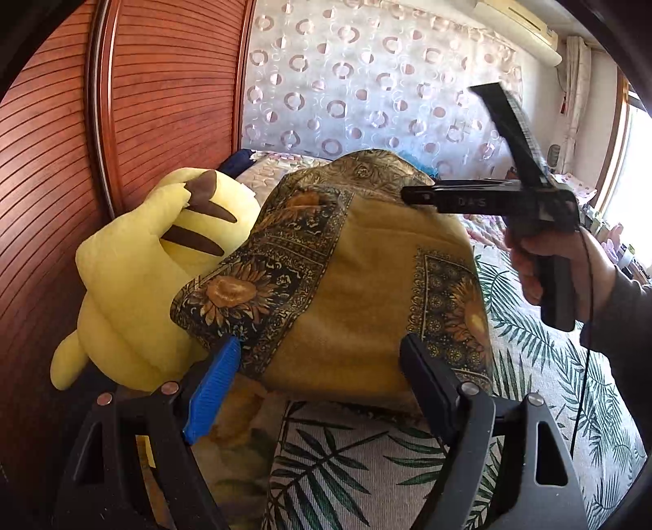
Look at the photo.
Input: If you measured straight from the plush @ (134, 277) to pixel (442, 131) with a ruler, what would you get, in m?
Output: 1.955 meters
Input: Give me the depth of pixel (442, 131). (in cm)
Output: 145.9 centimeters
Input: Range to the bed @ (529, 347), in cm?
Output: 16.9 centimeters
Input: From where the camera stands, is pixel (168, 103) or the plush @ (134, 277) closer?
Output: The plush @ (134, 277)
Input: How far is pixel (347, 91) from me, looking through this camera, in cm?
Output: 137.8 centimeters
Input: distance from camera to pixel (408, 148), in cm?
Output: 159.6 centimeters
